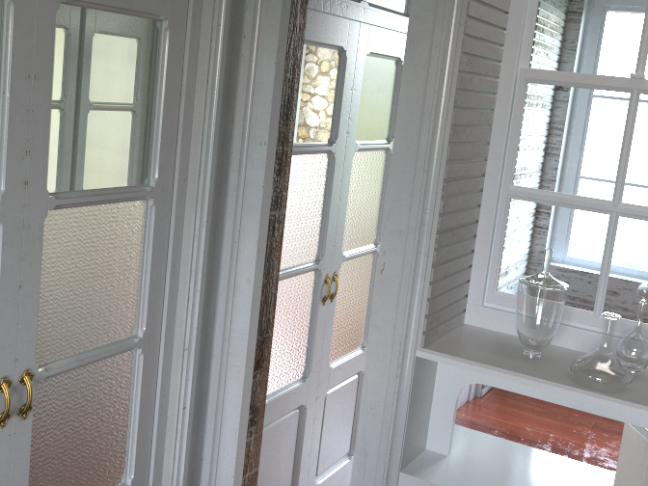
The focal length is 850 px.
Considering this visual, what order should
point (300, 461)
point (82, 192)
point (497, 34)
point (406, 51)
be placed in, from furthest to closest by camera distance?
point (300, 461)
point (497, 34)
point (406, 51)
point (82, 192)

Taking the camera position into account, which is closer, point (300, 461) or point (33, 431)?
point (33, 431)

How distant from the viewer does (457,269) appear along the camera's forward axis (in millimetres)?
2370

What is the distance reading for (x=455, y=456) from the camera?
96.2 inches

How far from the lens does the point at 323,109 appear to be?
3010 mm

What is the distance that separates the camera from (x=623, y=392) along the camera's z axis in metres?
2.06

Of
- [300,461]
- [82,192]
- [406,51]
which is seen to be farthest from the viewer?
[300,461]

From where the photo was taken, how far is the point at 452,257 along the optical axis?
7.66 ft

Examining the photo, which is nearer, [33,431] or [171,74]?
[33,431]

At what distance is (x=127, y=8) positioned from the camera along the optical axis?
6.62 feet

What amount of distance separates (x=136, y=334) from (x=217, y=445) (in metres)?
0.48

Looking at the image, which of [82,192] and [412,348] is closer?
[82,192]

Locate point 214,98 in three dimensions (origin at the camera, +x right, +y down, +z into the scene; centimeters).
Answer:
(-29, -39, 229)

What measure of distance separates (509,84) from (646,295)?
0.68 metres

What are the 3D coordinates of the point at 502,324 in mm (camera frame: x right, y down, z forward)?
(513, 233, 2463)

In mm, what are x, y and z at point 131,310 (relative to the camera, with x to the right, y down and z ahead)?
(-513, 178, 2274)

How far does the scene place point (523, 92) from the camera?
2.36 metres

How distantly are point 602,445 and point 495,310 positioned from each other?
9.28 ft

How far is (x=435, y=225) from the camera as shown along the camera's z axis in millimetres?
2176

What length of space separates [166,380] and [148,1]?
1.04m

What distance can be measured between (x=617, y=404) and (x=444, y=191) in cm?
65

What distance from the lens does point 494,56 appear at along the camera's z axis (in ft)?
7.58

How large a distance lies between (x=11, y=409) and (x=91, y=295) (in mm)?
334
